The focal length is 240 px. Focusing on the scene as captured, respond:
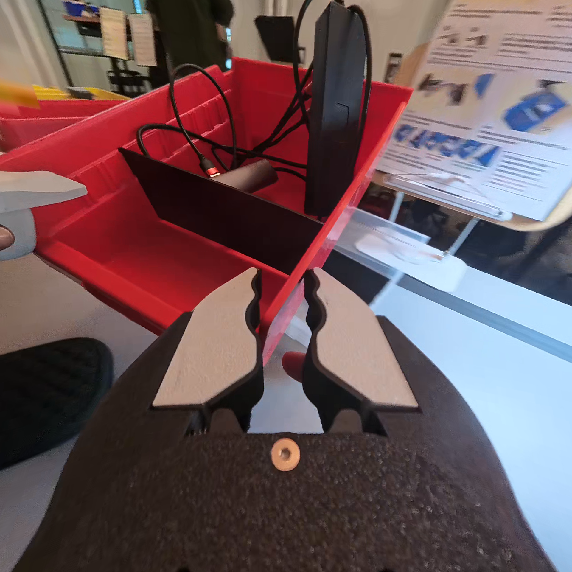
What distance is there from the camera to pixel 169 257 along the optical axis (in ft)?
0.778

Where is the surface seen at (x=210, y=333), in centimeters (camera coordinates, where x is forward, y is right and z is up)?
(8.4, -2.7, -1.7)

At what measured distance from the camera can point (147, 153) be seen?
0.687ft

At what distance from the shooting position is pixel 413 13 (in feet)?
10.284

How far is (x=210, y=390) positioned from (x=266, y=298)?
151 mm

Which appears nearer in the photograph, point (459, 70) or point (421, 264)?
point (459, 70)

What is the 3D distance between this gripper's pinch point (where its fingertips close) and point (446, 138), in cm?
46.9

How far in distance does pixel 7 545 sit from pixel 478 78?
781 millimetres

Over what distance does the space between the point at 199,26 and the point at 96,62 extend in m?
3.641

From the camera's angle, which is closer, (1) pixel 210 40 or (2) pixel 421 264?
(2) pixel 421 264

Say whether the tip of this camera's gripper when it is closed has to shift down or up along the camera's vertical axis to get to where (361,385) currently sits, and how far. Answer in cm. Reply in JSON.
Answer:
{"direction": "down", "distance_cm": 3.6}

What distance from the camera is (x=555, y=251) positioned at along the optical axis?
2.274 m

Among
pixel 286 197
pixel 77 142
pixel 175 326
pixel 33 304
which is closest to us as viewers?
pixel 175 326

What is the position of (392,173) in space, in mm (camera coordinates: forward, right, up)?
(473, 210, 222)

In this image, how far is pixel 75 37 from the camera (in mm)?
3290

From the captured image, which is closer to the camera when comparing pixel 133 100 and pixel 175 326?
pixel 175 326

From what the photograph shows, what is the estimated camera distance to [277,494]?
4.4 centimetres

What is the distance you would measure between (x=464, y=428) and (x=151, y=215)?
29.2 cm

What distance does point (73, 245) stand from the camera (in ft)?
0.655

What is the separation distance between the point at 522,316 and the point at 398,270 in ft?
0.765

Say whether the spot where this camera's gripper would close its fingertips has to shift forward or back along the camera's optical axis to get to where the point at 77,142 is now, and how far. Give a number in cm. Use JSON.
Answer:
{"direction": "forward", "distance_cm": 3.8}

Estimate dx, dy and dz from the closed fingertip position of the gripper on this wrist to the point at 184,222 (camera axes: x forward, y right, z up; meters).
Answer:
(0.099, -0.102, 0.055)

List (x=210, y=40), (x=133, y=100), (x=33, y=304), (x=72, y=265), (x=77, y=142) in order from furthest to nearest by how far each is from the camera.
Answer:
(x=210, y=40)
(x=33, y=304)
(x=133, y=100)
(x=77, y=142)
(x=72, y=265)

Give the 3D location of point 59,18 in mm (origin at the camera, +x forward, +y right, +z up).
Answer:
(3148, -2972, 3515)

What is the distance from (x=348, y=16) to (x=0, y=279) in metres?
0.585

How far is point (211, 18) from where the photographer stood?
4.552 ft

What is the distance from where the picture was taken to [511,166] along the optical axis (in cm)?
38.4
